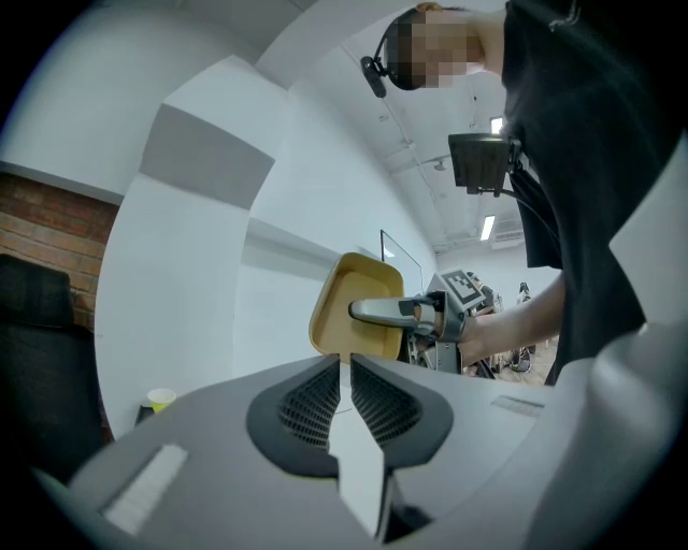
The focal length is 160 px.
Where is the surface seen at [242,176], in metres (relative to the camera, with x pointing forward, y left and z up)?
(0.427, 0.325, 0.316)

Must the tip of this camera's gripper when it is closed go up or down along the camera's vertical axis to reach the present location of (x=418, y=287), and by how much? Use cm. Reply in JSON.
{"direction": "down", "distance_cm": 10.3}

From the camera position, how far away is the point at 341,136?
1218 mm

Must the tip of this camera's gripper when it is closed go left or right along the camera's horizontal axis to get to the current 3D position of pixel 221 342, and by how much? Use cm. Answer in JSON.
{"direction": "left", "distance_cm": 37.9}

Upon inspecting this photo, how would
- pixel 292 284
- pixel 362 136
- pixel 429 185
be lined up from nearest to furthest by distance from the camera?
1. pixel 292 284
2. pixel 362 136
3. pixel 429 185

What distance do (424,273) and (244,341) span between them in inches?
125.93

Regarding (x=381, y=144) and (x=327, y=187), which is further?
(x=381, y=144)

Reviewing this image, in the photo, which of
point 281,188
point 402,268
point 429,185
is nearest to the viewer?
point 281,188

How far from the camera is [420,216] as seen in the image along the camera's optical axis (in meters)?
3.176

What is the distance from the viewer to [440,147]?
5.645ft

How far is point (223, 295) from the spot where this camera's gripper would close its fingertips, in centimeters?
49.8

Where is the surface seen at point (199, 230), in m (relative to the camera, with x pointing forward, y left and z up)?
(0.385, 0.434, 0.133)

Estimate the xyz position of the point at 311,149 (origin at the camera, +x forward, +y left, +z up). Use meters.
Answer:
(0.872, 0.204, 0.793)

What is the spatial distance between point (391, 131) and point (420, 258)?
2.148 meters

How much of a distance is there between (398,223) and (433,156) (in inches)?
48.38

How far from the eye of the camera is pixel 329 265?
3.464 feet

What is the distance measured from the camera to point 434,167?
1.722 metres

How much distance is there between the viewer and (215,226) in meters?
0.425

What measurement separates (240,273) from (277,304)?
0.748 ft

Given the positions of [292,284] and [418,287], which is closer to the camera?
[292,284]

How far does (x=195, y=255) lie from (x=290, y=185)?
21.47 inches

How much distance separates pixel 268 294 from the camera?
0.704 meters

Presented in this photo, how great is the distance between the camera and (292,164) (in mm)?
743

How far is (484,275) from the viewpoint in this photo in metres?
3.940

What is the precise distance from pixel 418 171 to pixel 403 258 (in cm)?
160.0

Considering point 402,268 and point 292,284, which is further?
point 402,268

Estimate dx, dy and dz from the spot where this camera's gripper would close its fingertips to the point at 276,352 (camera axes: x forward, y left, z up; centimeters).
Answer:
(58.5, 32.4, -31.9)
